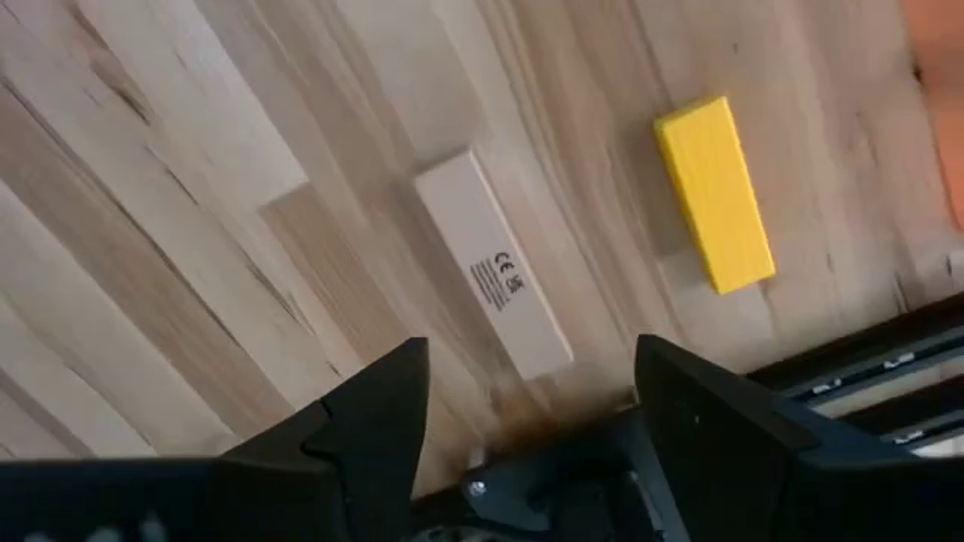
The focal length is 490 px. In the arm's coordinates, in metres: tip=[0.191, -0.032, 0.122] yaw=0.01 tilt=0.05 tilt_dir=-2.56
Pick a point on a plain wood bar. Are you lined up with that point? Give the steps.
Plain wood bar: pixel (493, 283)
Where the gripper would land: (526, 203)
Offset right in the image: about -0.015 m
Offset up in the image: about -0.042 m
Image right, in the arm's axes = (cos(yaw), sin(yaw)) = (cos(0.01), sin(0.01)) = (1.000, 0.010)
Image up, in the arm's axes = (-sin(yaw), cos(yaw)) = (-0.010, 1.000)
Move = offset right * image right + offset up * image up = -0.015 * (1.000, 0.010) + (-0.042) * (-0.010, 1.000) = (-0.015, -0.042) m
Goal = tip + move = (0.191, -0.032) + (-0.015, -0.042) = (0.176, -0.074) m
Length of the move = sqrt((-0.015)^2 + (-0.042)^2) = 0.045 m
Lined up (within 0.02 m)? 0.045 >= 0.02, so no
